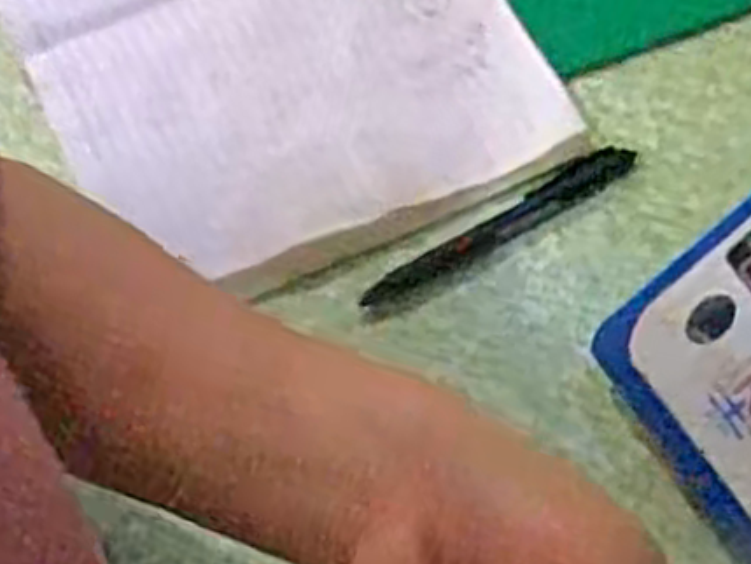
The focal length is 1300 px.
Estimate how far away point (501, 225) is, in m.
0.526
